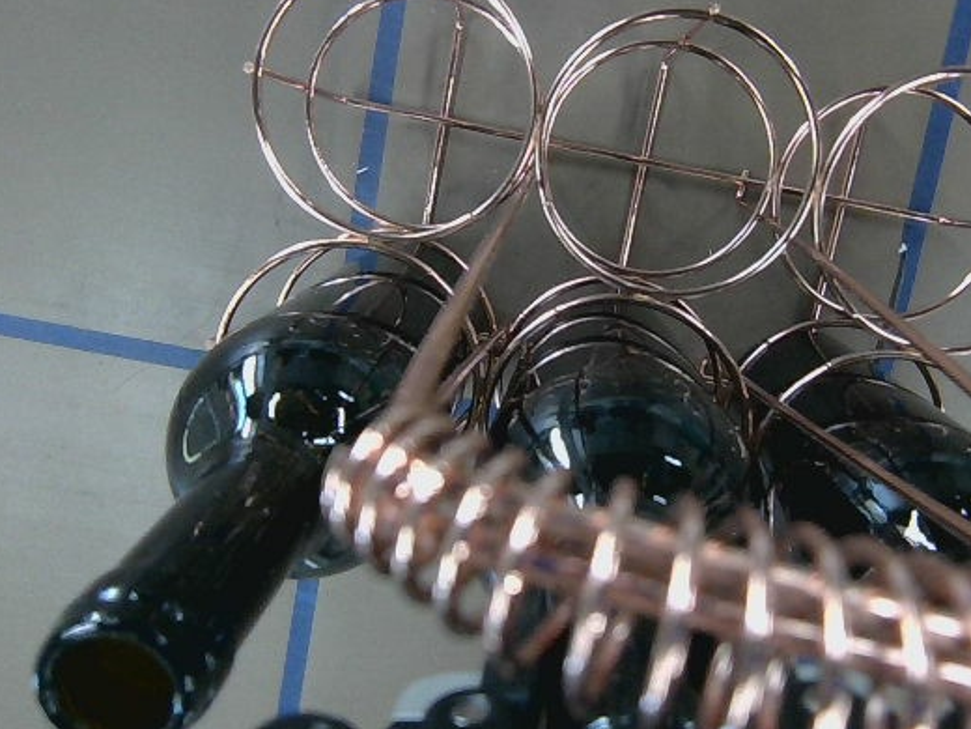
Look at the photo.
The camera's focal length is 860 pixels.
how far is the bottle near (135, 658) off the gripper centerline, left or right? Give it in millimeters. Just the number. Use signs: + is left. +78
